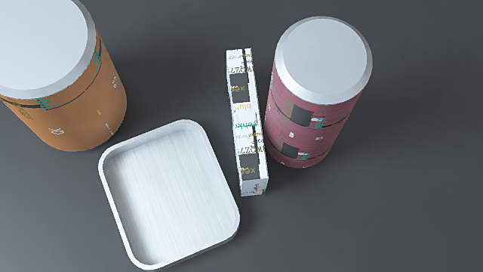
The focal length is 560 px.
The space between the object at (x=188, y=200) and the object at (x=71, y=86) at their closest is 1.0 centimetres.
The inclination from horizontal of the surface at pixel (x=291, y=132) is 90°.
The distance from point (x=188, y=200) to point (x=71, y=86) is 12.6 centimetres.
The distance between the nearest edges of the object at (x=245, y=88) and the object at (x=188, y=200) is 0.7 centimetres.
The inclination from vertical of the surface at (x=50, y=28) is 90°.
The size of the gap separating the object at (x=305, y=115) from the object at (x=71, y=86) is 10.5 centimetres.
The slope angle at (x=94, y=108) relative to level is 90°.
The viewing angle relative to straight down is 19°.
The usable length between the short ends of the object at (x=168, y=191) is 8.8 centimetres.
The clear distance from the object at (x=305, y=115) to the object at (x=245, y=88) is 0.4 centimetres.
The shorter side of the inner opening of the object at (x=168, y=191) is 7.5 centimetres.
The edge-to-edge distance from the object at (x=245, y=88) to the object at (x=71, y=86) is 7.8 centimetres.
